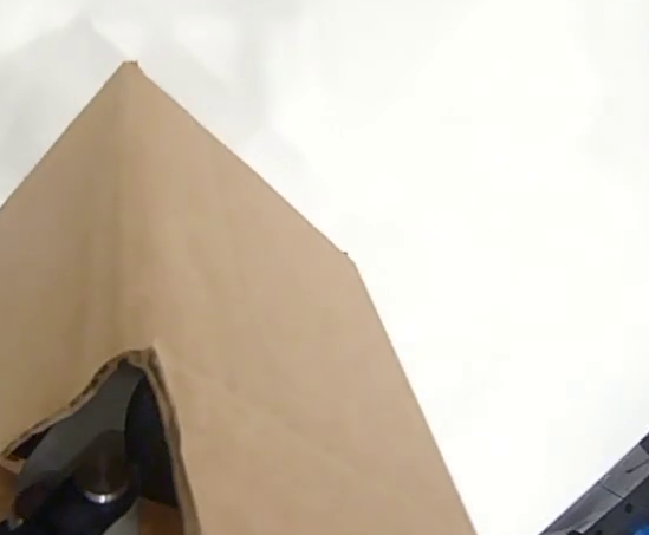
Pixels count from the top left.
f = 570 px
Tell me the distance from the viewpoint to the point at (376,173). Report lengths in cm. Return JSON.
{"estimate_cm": 21.9}
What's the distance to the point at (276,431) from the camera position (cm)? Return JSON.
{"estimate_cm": 6.8}
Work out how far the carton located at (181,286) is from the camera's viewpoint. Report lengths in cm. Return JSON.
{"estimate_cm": 7.1}
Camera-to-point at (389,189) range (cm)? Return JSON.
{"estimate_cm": 22.5}
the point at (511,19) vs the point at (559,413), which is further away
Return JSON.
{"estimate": "point at (559,413)"}
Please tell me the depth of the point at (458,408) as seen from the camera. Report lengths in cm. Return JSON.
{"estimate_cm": 34.1}
